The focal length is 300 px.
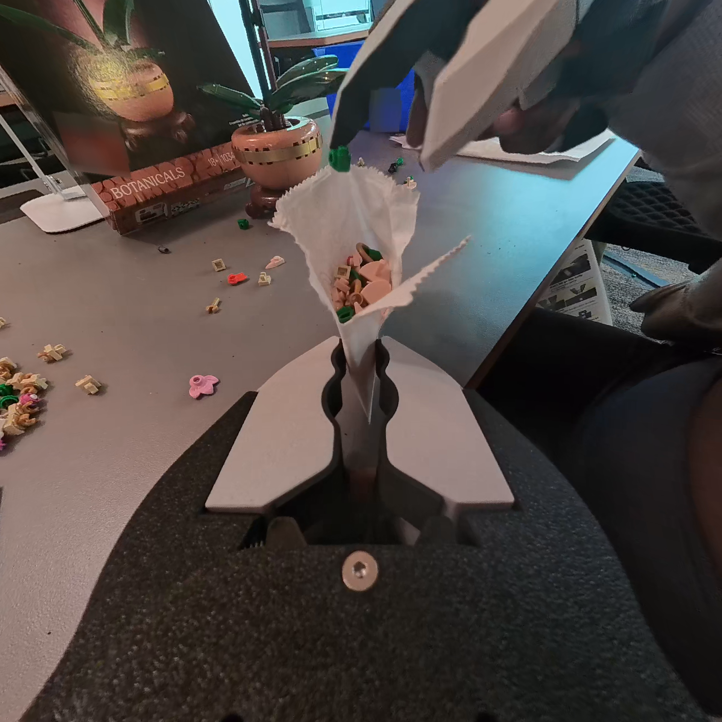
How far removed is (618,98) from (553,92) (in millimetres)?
64

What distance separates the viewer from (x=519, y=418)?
0.928 ft

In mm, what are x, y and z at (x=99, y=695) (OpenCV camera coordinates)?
(-33, 42, 38)

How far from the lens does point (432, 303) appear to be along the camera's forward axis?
0.202m

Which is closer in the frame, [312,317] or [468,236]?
[312,317]

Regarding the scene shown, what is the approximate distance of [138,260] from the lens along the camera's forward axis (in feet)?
0.920

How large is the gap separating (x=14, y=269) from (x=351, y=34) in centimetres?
253.2

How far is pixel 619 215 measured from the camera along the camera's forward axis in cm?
33.0

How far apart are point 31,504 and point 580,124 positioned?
312mm

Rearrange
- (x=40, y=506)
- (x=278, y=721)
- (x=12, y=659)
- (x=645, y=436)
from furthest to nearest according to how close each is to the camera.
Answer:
(x=645, y=436) > (x=40, y=506) > (x=12, y=659) > (x=278, y=721)

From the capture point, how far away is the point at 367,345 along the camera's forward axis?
0.392 ft

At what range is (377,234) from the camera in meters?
0.139

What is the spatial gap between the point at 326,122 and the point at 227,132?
38.0 cm

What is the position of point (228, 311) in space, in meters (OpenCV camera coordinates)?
(-0.094, -0.035, 0.216)

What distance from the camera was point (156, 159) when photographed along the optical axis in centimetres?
28.5

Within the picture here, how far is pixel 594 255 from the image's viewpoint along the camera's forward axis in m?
0.649

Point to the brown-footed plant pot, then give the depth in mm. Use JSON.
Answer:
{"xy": [277, 150], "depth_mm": 254}

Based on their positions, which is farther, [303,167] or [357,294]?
[303,167]

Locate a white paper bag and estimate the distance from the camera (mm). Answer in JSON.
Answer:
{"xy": [344, 218], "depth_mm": 138}

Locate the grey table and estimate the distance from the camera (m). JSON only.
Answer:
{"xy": [117, 293], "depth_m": 0.245}
